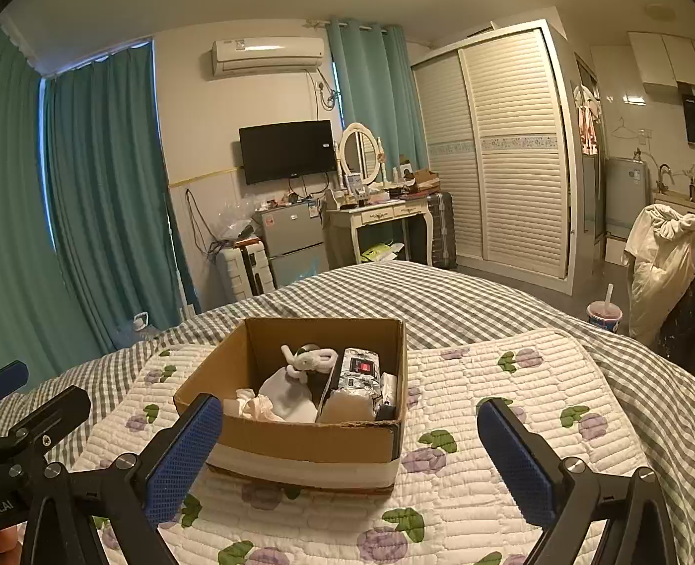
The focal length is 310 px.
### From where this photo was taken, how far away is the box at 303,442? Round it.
0.2 meters

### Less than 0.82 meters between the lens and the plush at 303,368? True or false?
true

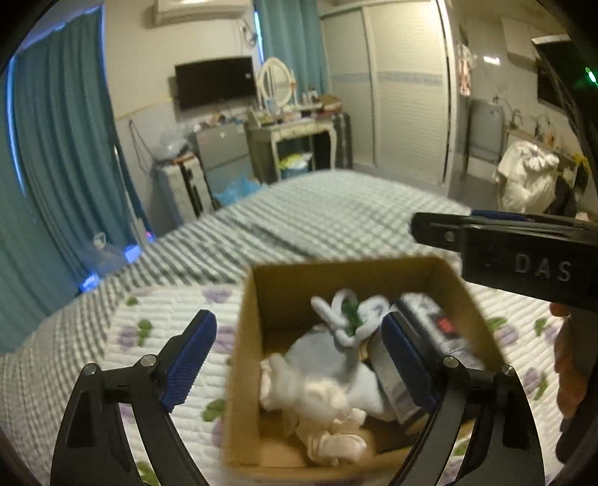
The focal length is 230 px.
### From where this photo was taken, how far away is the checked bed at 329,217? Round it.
0.5 meters

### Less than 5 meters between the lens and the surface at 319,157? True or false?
true

